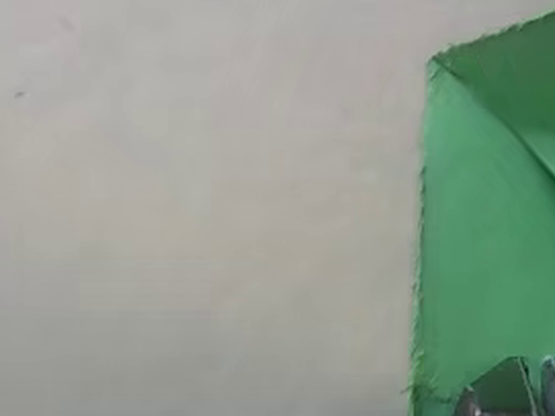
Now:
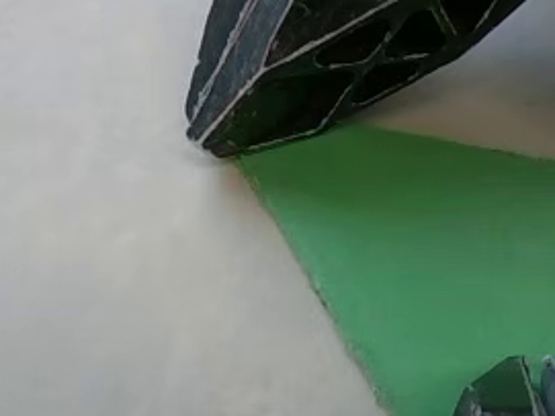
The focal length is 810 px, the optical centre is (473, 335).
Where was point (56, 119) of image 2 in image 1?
[151, 172]
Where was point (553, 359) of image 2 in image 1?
on the gripper
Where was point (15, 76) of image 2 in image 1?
[109, 123]
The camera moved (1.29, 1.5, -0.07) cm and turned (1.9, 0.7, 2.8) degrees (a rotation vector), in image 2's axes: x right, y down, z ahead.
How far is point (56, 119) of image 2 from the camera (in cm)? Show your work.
Match in image 1: (151, 172)
Lens distortion: too large to triangulate
Depth ~ 12.5 cm
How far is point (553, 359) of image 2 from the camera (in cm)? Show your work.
Match in image 1: it moves with the camera, so can't triangulate
Depth ~ 9.1 cm
